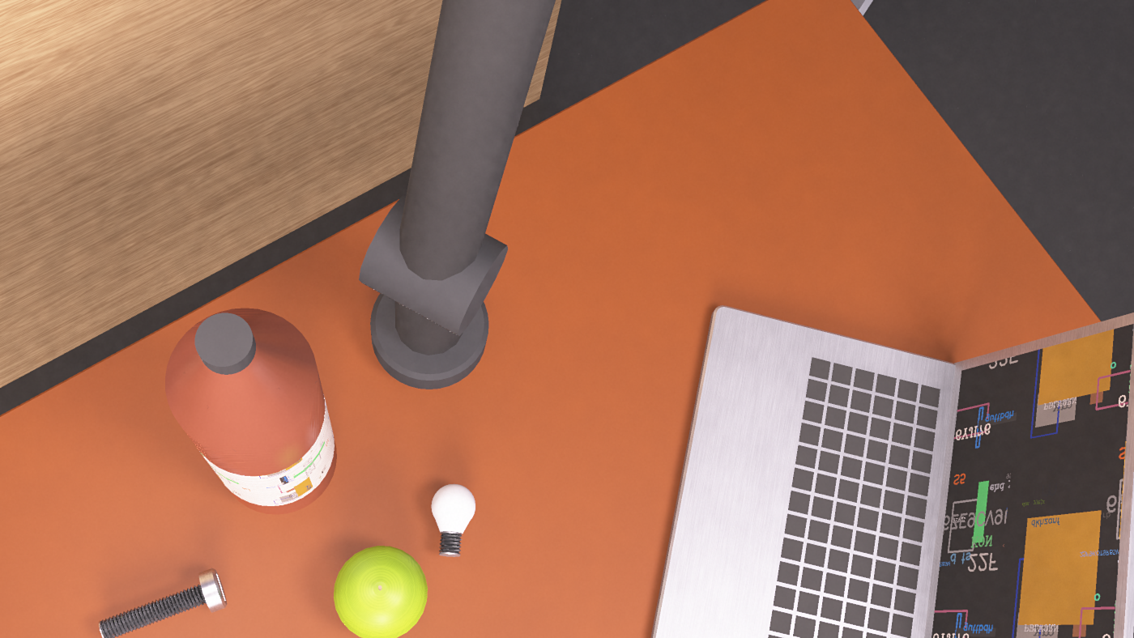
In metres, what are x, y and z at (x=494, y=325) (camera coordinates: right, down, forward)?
(-0.059, 0.005, 0.999)

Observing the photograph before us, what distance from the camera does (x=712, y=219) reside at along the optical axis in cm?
105.4

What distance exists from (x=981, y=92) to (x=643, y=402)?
4.520 feet

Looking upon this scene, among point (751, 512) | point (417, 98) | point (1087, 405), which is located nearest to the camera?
point (1087, 405)

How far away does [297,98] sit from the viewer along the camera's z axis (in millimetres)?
1528

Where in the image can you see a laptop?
(904,489)

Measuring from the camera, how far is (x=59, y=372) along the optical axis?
5.802 feet

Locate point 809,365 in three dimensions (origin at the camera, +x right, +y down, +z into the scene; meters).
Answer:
(0.200, 0.038, 1.011)

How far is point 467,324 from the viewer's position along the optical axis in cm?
84.9

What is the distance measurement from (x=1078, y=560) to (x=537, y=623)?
0.389 m

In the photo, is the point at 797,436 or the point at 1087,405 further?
the point at 797,436

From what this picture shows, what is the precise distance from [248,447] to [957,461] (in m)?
0.571

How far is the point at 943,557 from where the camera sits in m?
0.962

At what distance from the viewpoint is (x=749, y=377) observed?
100.1 cm

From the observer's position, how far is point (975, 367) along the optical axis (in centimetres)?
100.2

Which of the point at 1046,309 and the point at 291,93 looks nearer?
the point at 1046,309

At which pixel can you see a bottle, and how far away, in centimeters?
(254, 408), 69.1 centimeters

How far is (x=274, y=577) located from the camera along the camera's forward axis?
916 millimetres

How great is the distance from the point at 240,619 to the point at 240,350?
33.3 cm
